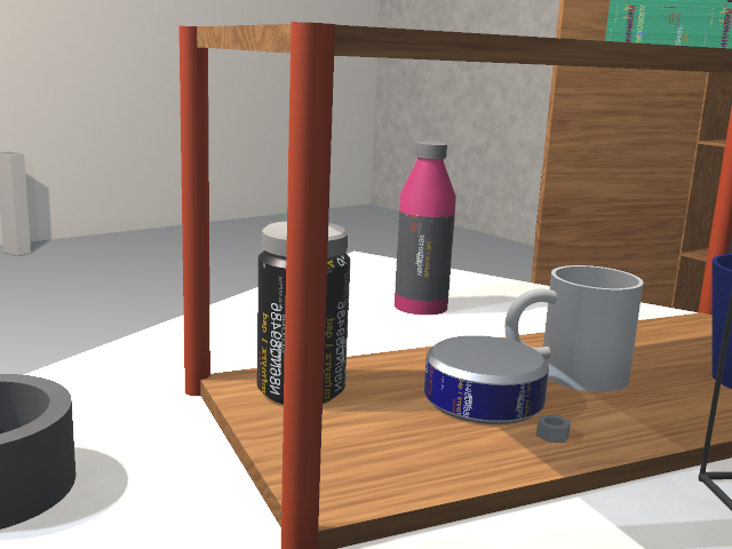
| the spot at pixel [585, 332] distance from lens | 58.9 centimeters |
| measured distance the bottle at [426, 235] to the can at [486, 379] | 27.0 centimeters |
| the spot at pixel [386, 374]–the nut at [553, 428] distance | 14.5 centimeters |
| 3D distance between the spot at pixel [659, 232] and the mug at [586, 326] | 139.6 centimeters |
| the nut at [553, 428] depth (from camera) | 51.3 centimeters |
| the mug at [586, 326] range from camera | 58.7 centimeters |
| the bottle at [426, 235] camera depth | 77.5 centimeters |
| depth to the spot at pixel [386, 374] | 61.2 centimeters |
